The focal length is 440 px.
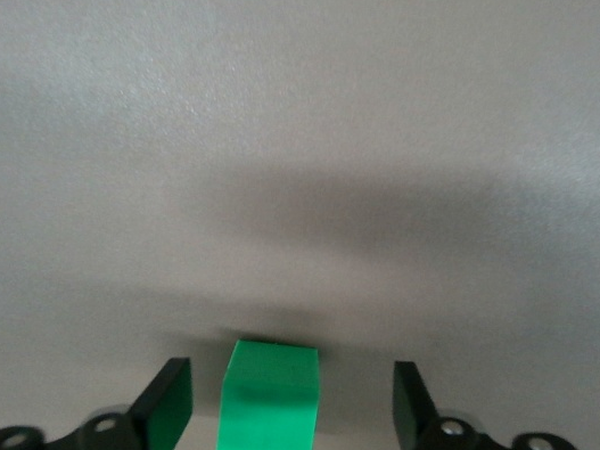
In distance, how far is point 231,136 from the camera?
0.555 ft

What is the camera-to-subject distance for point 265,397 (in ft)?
0.480

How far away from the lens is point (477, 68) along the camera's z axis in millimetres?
163

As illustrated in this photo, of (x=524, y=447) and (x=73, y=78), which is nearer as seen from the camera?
(x=524, y=447)

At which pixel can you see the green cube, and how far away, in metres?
(268, 422), 0.146 metres

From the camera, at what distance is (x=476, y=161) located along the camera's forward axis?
16.8 cm

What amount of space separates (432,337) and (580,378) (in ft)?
0.223

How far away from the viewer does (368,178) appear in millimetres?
171

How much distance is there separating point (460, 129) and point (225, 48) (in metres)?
0.093

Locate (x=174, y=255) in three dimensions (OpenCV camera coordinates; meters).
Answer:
(-0.050, 0.012, 0.177)

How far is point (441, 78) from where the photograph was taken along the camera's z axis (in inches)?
6.44

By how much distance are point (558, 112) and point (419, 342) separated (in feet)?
0.348

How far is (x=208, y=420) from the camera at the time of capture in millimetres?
189

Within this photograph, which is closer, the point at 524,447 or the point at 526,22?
the point at 524,447

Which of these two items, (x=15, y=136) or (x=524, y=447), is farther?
(x=15, y=136)

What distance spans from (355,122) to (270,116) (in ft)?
0.106

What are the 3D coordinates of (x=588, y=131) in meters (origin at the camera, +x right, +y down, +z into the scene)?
(0.112, -0.036, 0.165)

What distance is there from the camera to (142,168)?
17.2 cm
